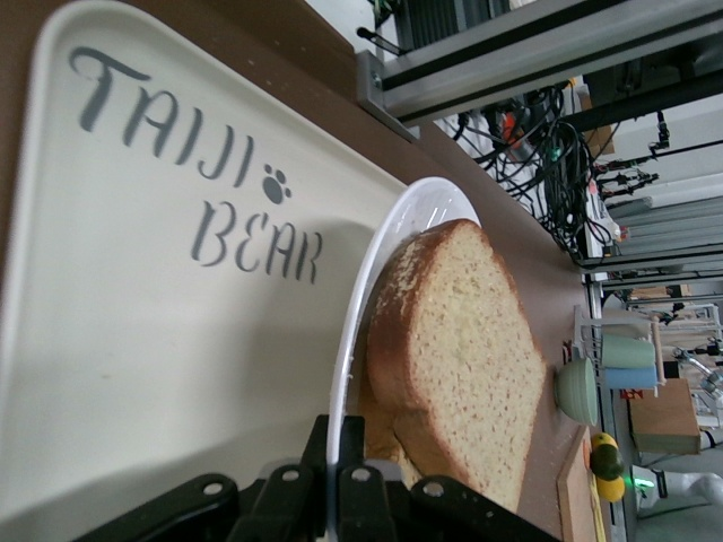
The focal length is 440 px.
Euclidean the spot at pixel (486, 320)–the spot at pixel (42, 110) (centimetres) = 19.1
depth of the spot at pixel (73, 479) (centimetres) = 13.8
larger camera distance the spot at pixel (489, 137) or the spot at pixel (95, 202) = spot at pixel (489, 137)
